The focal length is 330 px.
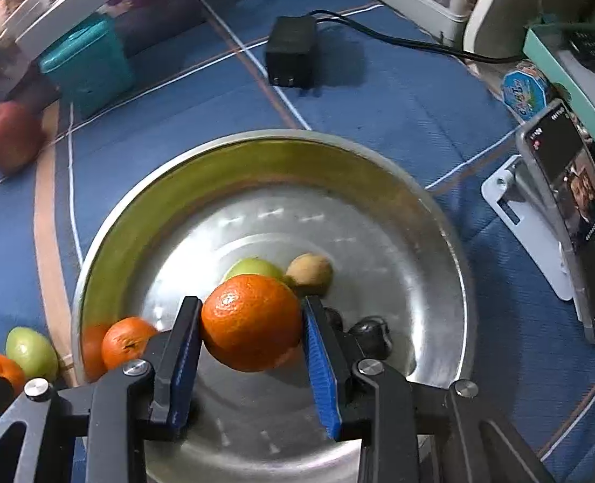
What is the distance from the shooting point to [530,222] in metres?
0.20

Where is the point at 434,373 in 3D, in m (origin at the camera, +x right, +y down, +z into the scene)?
(0.077, 0.072, 0.161)

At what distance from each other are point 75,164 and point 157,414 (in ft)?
0.90

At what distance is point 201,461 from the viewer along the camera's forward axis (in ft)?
0.51

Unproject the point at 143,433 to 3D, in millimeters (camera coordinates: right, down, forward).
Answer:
(-33, 45, 60)

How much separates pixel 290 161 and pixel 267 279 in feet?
0.40

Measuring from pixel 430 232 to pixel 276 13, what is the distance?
30.9 cm

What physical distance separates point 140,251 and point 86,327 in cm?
6.3

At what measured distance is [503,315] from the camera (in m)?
0.18

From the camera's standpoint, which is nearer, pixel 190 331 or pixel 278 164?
pixel 190 331

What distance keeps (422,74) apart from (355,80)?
0.223ft

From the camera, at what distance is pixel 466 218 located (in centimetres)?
21.2

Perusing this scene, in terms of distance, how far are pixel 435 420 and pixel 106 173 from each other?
27.7 cm

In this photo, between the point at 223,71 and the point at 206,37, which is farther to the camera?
the point at 206,37

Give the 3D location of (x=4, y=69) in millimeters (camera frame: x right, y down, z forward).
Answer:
(-329, -197, 227)

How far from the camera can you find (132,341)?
0.16 meters

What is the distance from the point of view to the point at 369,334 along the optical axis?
169mm

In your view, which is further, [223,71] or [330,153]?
[223,71]

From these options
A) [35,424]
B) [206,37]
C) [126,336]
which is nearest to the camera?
[35,424]

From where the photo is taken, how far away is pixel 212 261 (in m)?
0.21

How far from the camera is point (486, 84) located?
261 millimetres

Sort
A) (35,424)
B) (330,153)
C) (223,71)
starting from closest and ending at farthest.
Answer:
(35,424) < (330,153) < (223,71)

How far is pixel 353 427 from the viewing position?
6.8 cm
